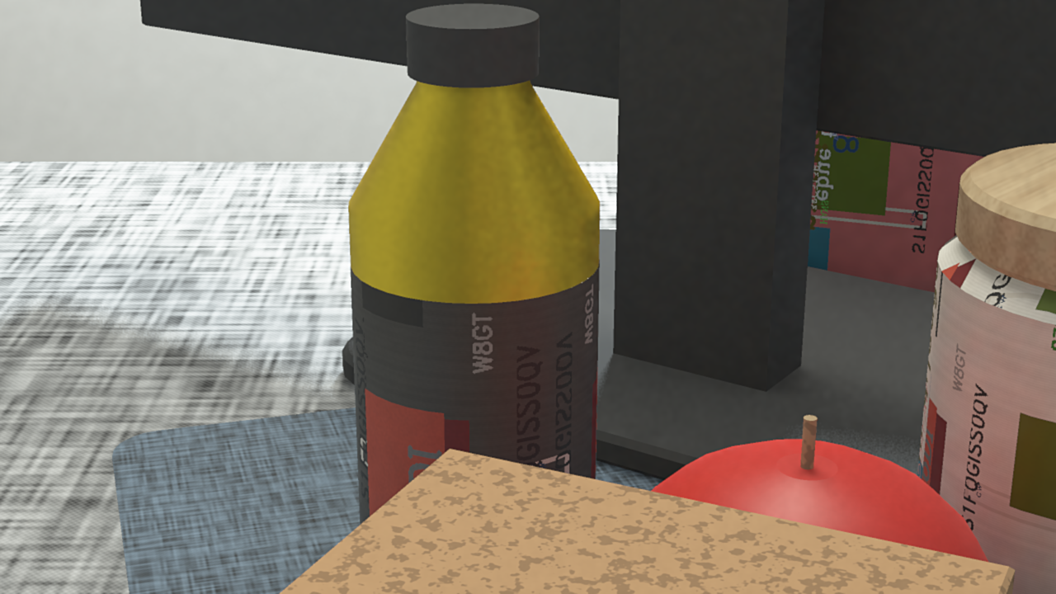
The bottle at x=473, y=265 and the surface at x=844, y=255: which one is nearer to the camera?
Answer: The bottle at x=473, y=265
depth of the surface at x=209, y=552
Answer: 43.2 cm
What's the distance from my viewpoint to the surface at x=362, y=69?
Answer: 347.7 cm
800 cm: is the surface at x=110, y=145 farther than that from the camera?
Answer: No
